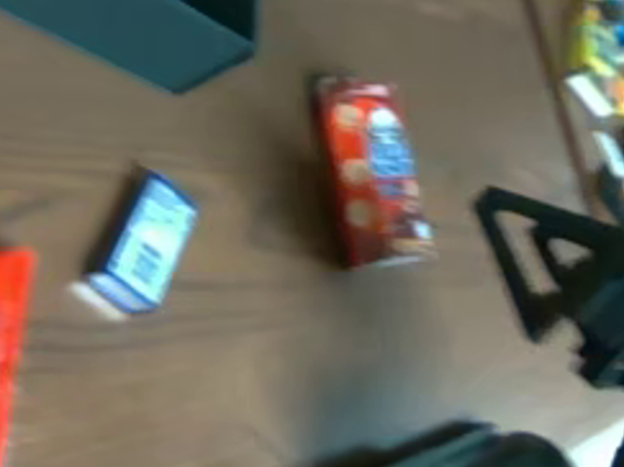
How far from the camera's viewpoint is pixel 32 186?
45.3 centimetres

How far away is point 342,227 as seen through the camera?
0.659 meters

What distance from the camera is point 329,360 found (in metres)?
0.617

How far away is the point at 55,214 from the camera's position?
0.460m

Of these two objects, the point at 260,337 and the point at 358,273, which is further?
the point at 358,273

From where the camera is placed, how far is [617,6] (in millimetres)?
1231

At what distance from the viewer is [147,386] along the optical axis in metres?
0.486

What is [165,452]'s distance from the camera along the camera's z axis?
486 millimetres

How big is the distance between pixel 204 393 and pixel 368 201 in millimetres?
198

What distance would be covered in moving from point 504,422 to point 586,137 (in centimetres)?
45.8

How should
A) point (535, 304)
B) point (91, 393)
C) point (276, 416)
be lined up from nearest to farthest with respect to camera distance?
point (535, 304) → point (91, 393) → point (276, 416)

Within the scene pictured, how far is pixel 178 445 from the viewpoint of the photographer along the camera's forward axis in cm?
49.5

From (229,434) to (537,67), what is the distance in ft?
2.230

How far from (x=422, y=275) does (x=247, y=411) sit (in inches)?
9.68

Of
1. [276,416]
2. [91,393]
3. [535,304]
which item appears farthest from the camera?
[276,416]

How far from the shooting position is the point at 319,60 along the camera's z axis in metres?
0.689

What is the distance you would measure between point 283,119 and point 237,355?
0.190 metres

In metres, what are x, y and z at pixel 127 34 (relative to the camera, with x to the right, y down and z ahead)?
(-0.112, -0.119, 0.485)

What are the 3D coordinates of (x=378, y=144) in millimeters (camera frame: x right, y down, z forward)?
(49, -68, 644)

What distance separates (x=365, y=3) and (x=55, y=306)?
447mm

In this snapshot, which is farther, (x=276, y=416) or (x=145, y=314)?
(x=276, y=416)

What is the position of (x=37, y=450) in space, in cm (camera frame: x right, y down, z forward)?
(-14.2, 11.1, 42.4)

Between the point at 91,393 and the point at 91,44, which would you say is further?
the point at 91,44
